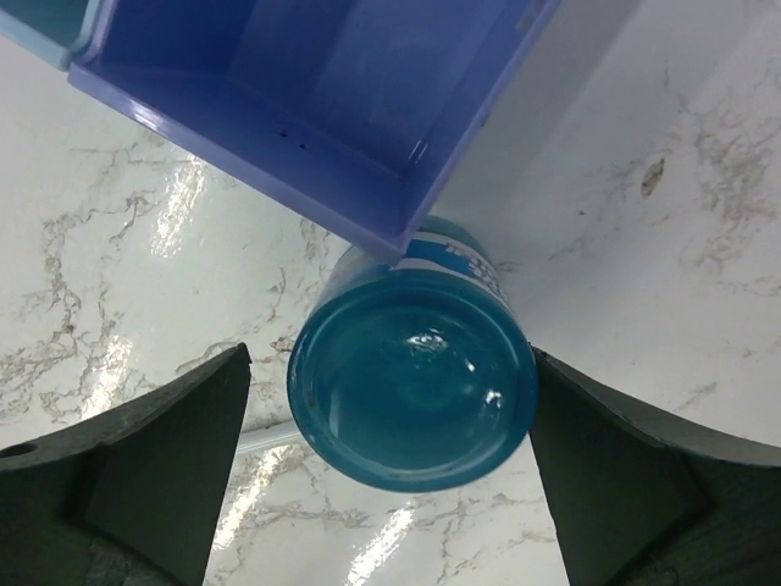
Would you say the light blue bin near column 55, row 29 is left or right of the gripper?
left
How far must the jaws travel forward to reach the level of the light blue bin near column 55, row 29 in metres? Number only.
0.018
